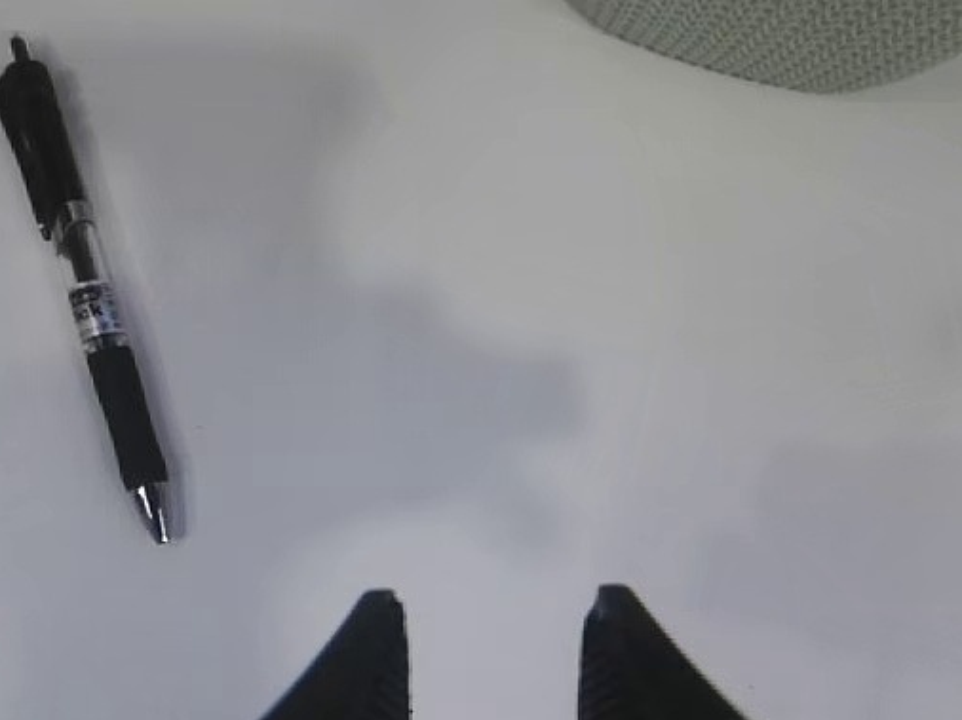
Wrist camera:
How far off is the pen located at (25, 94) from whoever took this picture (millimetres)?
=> 258 mm
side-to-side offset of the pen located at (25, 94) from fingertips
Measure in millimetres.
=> left: 124 mm
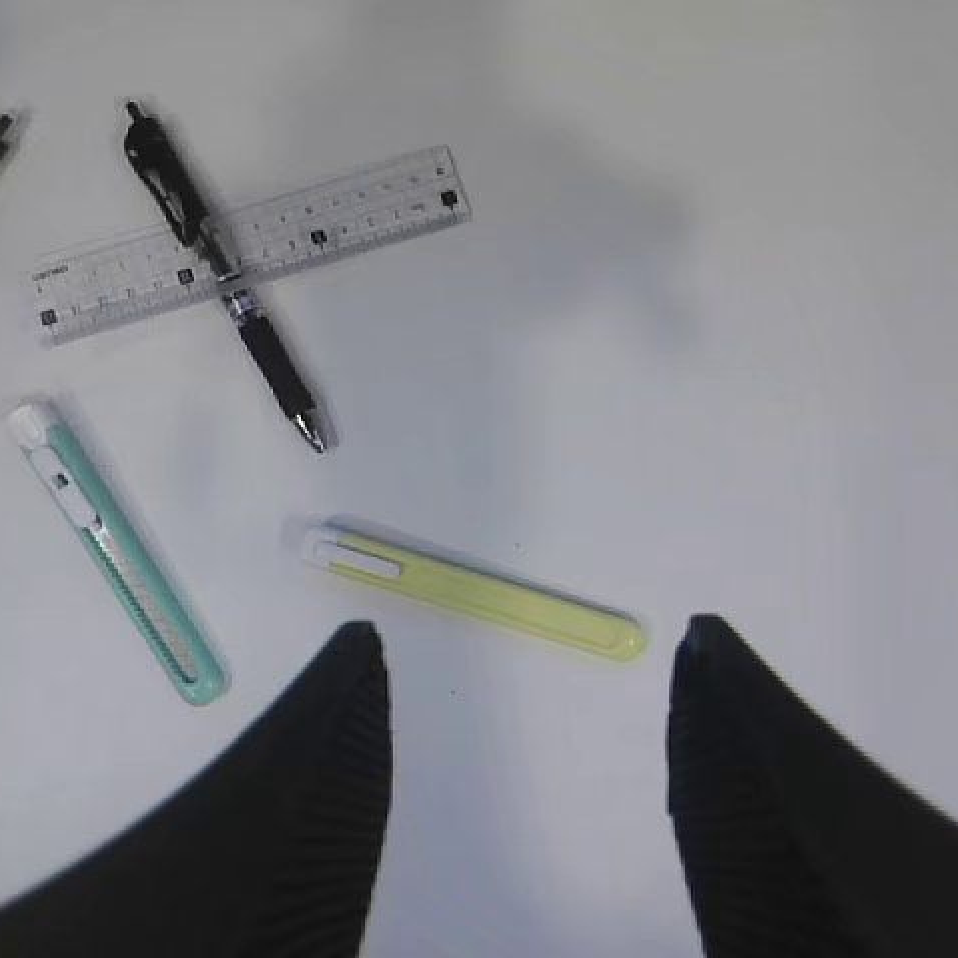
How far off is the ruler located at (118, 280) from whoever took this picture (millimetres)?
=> 356 mm
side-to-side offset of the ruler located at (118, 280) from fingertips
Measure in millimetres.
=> left: 141 mm
